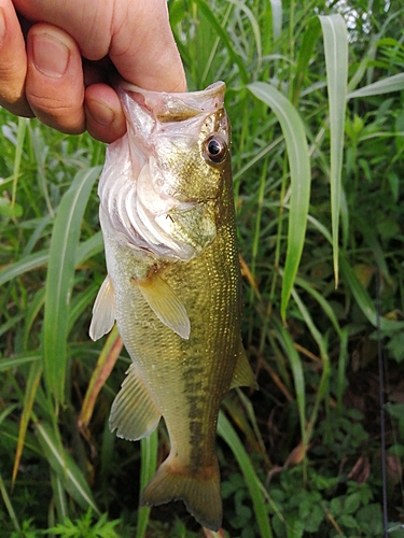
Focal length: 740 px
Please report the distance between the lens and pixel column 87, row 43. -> approx. 358 millimetres
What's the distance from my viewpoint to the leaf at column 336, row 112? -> approx. 426 millimetres
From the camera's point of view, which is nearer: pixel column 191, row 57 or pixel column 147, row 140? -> pixel column 147, row 140
